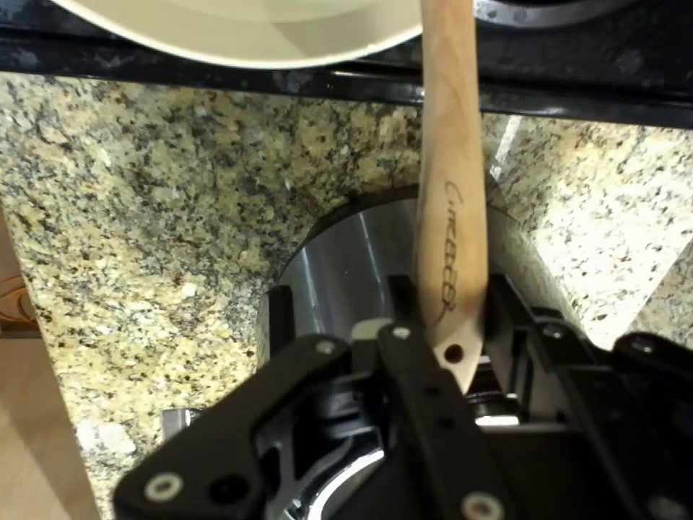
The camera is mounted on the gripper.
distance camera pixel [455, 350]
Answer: around 16.4 cm
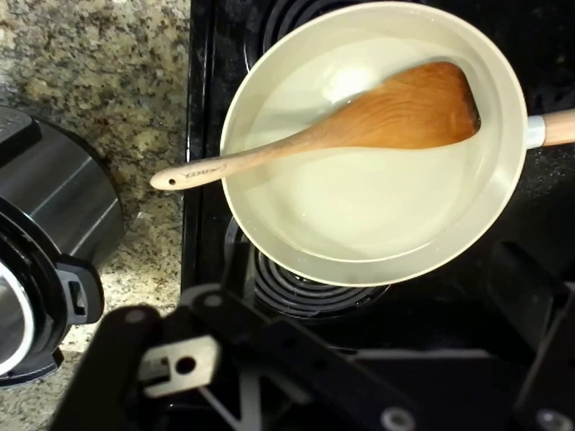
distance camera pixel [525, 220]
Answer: around 53.0 cm
